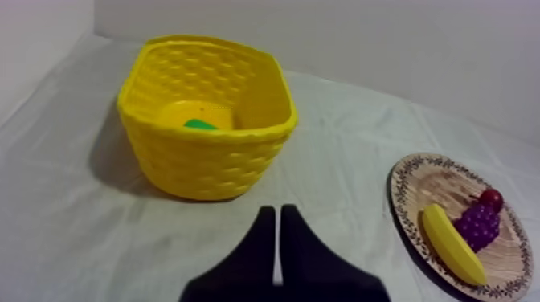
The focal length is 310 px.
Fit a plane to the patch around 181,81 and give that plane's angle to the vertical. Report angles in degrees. 11
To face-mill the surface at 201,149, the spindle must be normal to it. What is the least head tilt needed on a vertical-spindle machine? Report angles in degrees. 83
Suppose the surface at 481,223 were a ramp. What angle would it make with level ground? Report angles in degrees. 13
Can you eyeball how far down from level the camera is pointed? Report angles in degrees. 38
